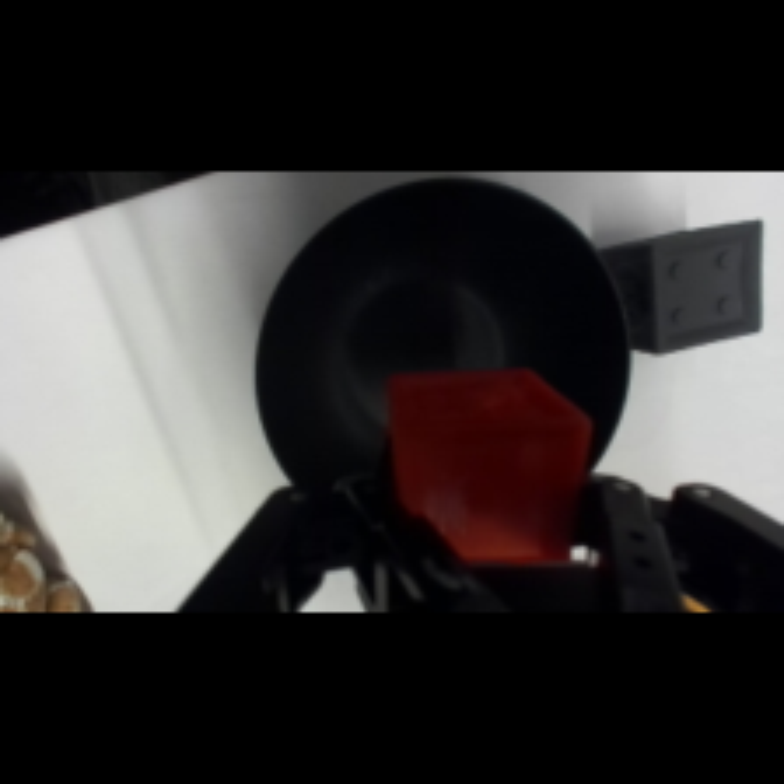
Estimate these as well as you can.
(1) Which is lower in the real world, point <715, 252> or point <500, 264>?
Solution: Point <500, 264>.
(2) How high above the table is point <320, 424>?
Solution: 0.028 m.
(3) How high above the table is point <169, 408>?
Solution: 0.000 m.
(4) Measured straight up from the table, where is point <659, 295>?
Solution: 0.051 m.
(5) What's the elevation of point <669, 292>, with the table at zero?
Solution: 0.051 m.
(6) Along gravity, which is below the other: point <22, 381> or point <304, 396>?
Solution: Point <22, 381>.
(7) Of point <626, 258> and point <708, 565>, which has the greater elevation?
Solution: Point <708, 565>.
